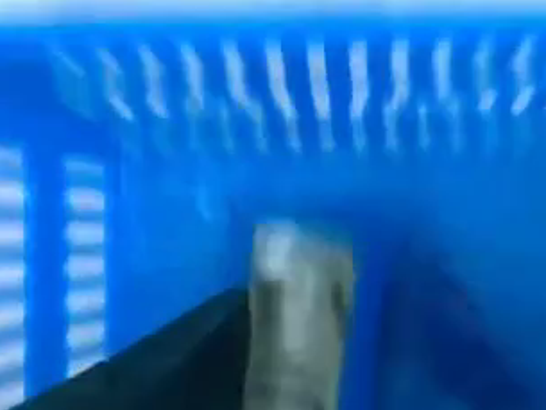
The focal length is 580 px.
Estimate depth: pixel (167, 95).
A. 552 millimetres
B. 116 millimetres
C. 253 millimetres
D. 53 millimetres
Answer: B
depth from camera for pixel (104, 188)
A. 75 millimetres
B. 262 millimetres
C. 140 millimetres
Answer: C
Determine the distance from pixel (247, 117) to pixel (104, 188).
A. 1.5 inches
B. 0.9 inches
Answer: A
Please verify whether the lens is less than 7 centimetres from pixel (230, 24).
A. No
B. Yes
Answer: A
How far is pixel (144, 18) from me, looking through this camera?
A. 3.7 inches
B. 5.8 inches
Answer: A
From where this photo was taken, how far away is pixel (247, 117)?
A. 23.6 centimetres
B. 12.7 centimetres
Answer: B
